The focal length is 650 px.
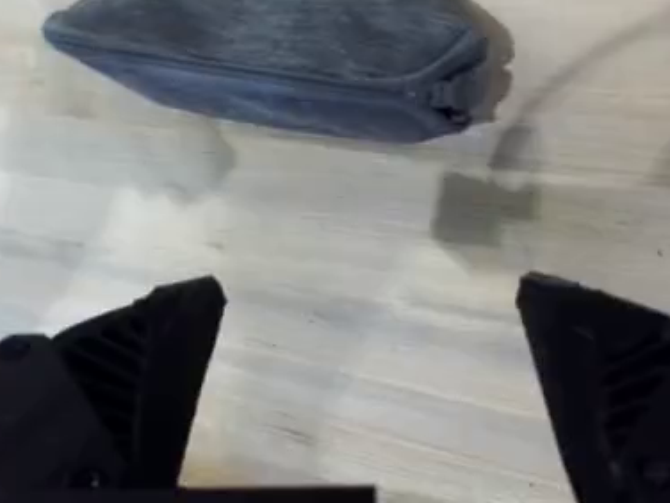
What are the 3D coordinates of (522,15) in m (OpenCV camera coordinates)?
(0.097, -0.122, 0.331)

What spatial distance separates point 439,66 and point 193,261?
23.2 cm

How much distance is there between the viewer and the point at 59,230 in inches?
19.34

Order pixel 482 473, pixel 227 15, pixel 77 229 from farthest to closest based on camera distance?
1. pixel 77 229
2. pixel 482 473
3. pixel 227 15

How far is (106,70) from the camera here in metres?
0.362

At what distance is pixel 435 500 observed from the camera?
1.386 ft

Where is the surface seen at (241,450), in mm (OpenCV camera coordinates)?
(-67, 144, 475)

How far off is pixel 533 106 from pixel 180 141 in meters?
0.225

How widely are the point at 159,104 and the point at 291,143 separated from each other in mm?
81

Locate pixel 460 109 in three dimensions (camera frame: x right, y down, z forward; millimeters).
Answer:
(62, -70, 318)

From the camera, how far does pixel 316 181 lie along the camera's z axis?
40.0 cm

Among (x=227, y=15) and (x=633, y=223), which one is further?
(x=633, y=223)

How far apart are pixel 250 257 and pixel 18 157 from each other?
0.652ft

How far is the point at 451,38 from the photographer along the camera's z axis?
0.967 feet

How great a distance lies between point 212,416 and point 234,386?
0.034m

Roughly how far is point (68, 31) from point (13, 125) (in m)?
0.184

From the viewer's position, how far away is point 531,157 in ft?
1.136

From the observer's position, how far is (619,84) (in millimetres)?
321

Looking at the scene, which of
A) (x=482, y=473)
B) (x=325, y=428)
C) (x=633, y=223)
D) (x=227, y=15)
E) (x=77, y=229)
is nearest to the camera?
(x=227, y=15)

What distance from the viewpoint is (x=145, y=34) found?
316mm

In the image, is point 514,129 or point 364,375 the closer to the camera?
point 514,129

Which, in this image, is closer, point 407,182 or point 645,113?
point 645,113

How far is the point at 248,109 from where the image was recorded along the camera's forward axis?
35.8cm
